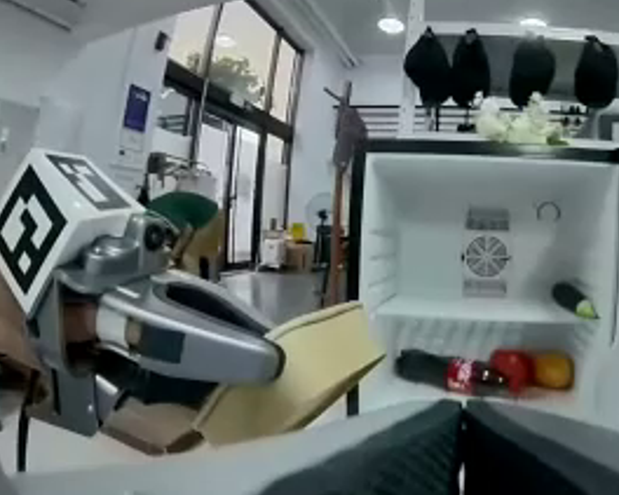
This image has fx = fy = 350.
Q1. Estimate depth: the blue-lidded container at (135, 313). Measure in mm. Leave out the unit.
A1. Not visible.

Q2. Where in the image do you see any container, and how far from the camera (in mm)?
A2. (298, 369), 215mm

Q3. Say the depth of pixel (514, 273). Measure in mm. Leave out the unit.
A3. 604

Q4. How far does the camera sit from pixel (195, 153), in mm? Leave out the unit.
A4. 4871

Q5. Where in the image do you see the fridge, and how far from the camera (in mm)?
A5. (486, 261), 628mm

